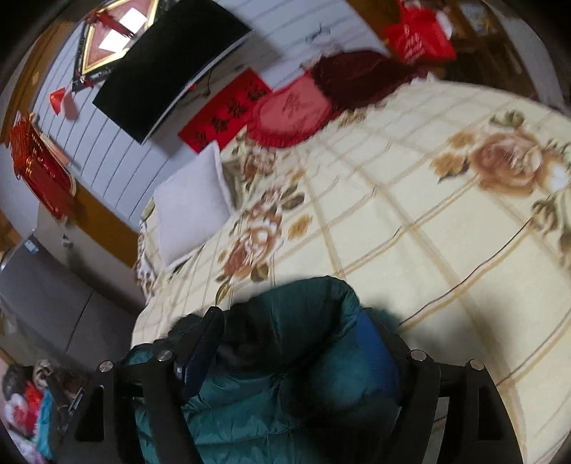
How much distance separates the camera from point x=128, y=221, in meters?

1.091 meters

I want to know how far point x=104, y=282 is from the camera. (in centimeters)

133.9 centimeters

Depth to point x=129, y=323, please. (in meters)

1.229 meters

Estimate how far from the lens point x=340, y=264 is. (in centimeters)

26.5 centimeters

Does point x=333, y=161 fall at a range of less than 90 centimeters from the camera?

Yep

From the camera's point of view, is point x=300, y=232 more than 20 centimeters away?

Yep

